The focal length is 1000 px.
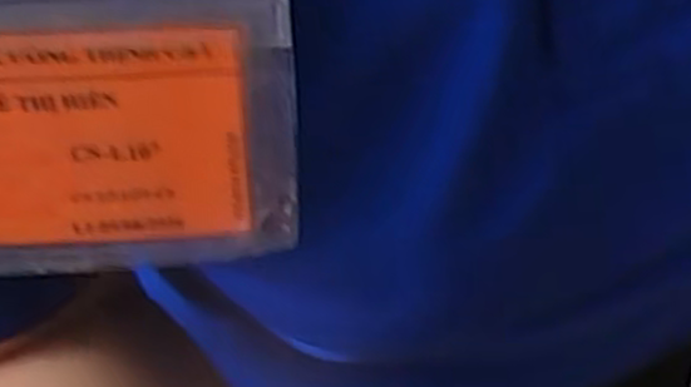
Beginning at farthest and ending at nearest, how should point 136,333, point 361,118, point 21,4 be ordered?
1. point 136,333
2. point 361,118
3. point 21,4

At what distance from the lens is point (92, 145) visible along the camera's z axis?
224 mm

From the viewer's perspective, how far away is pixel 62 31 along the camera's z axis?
210 millimetres

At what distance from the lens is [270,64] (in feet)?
0.709

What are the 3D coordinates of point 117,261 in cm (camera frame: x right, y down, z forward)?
(-5.6, 1.7, 24.2)

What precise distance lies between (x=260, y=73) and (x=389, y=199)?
0.048 m

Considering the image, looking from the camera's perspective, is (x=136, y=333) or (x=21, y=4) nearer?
(x=21, y=4)

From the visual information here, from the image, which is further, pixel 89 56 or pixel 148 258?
pixel 148 258

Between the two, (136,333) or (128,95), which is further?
(136,333)

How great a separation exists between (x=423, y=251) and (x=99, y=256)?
0.082 m

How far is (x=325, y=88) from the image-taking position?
0.222 m

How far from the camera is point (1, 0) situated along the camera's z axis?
8.11 inches

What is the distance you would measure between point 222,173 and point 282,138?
0.017 meters

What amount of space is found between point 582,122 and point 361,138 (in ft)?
0.182

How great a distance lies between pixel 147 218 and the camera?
23.5 centimetres

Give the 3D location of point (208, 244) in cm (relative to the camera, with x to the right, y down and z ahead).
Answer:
(-3.3, 1.3, 24.2)

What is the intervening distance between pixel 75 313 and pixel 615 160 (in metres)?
0.183

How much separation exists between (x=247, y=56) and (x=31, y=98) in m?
0.048

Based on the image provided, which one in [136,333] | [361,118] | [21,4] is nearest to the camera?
[21,4]

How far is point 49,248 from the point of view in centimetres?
23.7

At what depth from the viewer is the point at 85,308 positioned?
0.337m

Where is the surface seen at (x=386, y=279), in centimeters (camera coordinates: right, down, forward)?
(1.1, 2.4, 27.5)

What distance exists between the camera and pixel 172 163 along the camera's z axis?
22.8cm
